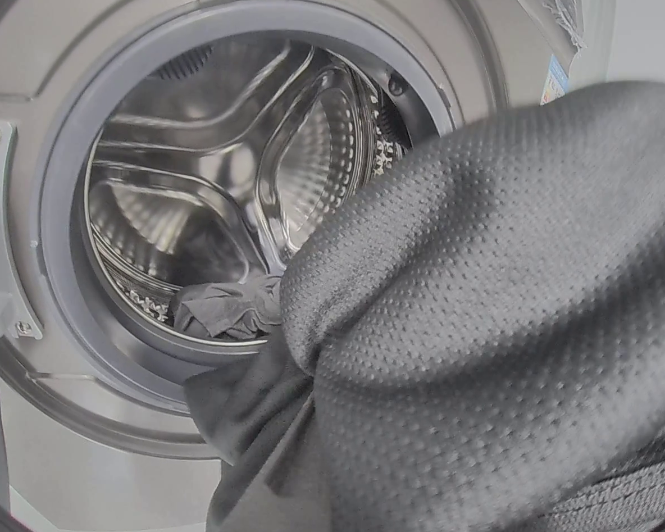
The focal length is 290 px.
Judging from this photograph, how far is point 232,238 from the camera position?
475mm

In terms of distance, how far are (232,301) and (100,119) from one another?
0.255m

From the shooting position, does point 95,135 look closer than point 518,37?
Yes

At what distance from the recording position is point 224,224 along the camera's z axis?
454mm

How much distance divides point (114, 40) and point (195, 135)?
0.301 metres

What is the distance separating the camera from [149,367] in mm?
200

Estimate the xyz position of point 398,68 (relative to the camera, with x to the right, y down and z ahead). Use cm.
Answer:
(4.2, -12.5, 15.7)

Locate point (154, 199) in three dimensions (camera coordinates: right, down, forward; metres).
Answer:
(-0.276, -0.097, 0.401)

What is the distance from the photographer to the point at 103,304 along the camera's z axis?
0.620ft

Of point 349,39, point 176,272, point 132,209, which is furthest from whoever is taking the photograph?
point 176,272

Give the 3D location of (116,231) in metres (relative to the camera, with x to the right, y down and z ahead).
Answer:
(-0.340, -0.047, 0.395)

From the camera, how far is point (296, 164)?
1.568 ft

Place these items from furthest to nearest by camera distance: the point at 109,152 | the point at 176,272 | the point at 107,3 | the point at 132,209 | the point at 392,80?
the point at 176,272 → the point at 132,209 → the point at 109,152 → the point at 392,80 → the point at 107,3

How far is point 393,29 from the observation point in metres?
0.142

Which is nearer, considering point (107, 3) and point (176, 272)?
point (107, 3)

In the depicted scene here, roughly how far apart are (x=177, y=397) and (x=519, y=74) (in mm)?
410

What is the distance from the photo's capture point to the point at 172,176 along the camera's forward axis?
0.380 meters

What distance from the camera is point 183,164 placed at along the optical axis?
379 millimetres

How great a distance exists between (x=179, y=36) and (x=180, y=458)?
1.086 ft

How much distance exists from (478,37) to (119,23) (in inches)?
9.46

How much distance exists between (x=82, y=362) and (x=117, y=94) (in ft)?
0.566

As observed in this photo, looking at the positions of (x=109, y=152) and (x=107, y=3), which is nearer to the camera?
(x=107, y=3)

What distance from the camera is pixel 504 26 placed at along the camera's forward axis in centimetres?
16.8
